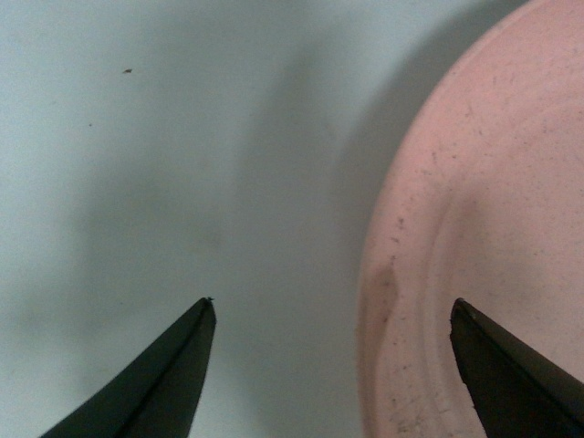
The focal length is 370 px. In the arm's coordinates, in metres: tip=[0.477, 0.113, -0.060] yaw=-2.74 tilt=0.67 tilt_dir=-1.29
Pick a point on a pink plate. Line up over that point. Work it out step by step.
Pink plate: at (477, 221)
Where the gripper would land: (314, 297)
Offset right in the image ≈ 0.052 m
Offset up in the image ≈ 0.025 m
Image right, in the arm's axes = (cos(yaw), sin(yaw)) = (cos(-2.74), sin(-2.74)) = (-0.920, -0.391)
Image up, in the arm's axes = (-sin(yaw), cos(yaw)) = (0.391, -0.920)
Move = offset right × image right + offset up × image up = 0.052 × (-0.920, -0.391) + 0.025 × (0.391, -0.920) = (-0.038, -0.043) m
New position = tip + move = (0.477, 0.113) + (-0.038, -0.043) = (0.439, 0.070) m
Distance to move = √((-0.038)² + (-0.043)²) = 0.057 m
Lined up already (within 0.02 m)? 0.057 ≥ 0.02, so no
